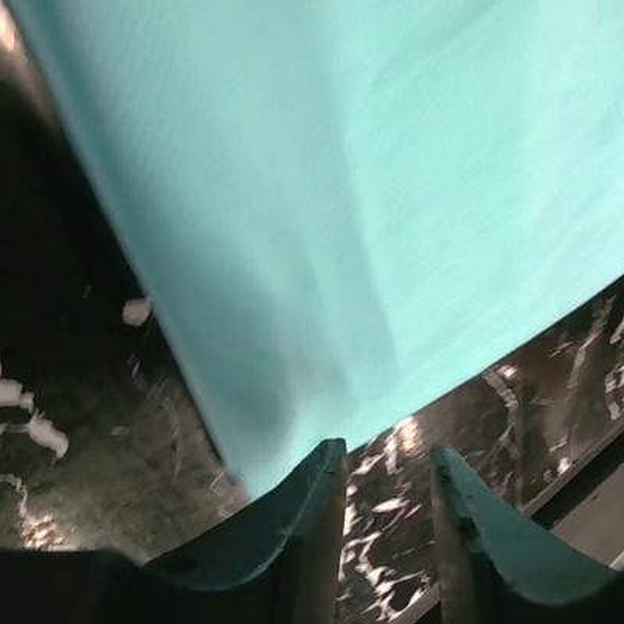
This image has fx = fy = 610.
Is the separation between the cloth located at x=359, y=194 and the tool tip below 9 centimetres? Yes or no?
Answer:
yes
